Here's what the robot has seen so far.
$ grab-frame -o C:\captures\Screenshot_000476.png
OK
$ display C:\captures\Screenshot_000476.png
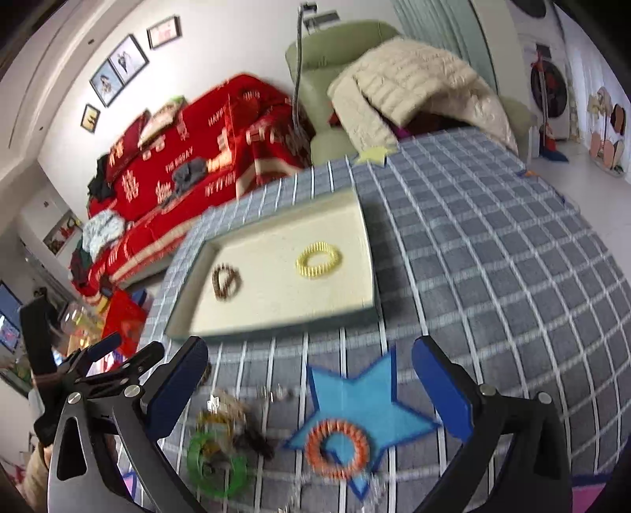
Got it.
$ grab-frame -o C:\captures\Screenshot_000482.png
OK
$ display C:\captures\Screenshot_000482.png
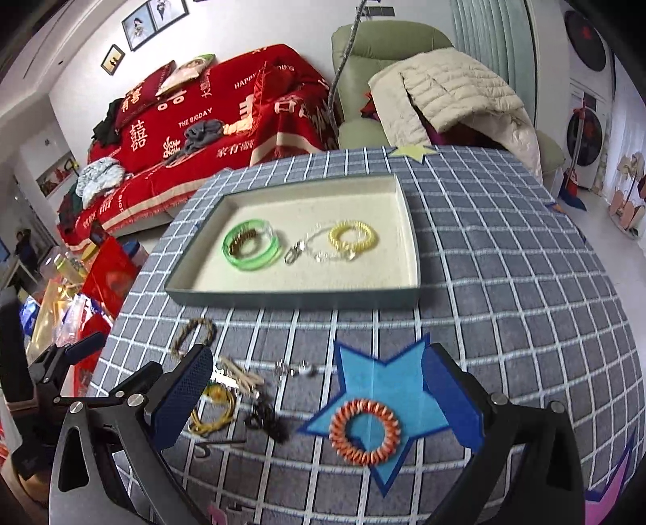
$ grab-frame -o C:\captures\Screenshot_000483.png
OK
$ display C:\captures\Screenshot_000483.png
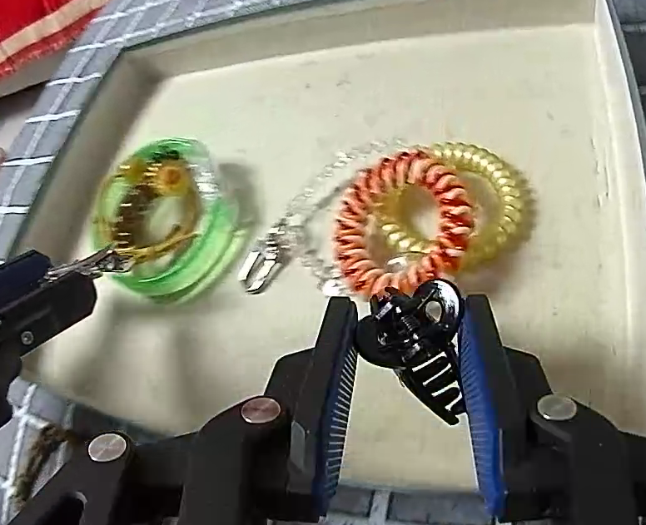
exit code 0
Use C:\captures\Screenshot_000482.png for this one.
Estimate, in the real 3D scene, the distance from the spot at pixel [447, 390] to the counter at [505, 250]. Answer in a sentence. The Euclidean distance from the spot at pixel [447, 390] to the counter at [505, 250] measures 25.2cm.
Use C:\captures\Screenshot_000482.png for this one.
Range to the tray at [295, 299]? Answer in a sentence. As far as I can tell, the tray at [295, 299] is 23.3cm from the camera.
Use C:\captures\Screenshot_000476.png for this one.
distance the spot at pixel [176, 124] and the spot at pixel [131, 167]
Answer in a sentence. Measured in 3D, the distance from the spot at pixel [176, 124] to the spot at pixel [131, 167] is 61.9cm.
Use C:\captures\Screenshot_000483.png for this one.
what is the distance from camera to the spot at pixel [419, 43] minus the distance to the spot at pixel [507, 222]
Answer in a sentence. The spot at pixel [419, 43] is farther from the camera than the spot at pixel [507, 222] by 6.8cm.
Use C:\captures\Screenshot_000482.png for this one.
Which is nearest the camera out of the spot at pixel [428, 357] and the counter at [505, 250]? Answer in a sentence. Between the spot at pixel [428, 357] and the counter at [505, 250], the one closer to the camera is the spot at pixel [428, 357].
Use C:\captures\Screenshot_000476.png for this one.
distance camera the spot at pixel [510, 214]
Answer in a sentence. As far as I can tell, the spot at pixel [510, 214] is 22.5cm from the camera.
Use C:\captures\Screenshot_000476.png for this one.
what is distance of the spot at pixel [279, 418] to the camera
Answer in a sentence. Relative to the camera, the spot at pixel [279, 418] sits at a depth of 19.6cm.
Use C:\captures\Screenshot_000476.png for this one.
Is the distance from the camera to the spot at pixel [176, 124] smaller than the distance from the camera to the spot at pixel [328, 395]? No
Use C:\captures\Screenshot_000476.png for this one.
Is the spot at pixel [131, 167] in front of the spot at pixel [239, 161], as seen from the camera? No
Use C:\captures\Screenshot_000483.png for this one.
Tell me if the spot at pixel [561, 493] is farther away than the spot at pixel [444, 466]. No
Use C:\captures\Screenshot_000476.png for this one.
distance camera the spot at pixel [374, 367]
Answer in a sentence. The spot at pixel [374, 367] lies at roughly 19.6cm from the camera.
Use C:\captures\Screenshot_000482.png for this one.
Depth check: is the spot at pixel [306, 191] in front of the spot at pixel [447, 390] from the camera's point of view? No
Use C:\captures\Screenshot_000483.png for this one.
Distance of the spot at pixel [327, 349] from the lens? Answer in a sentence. The image puts the spot at pixel [327, 349] at a depth of 9.9cm.
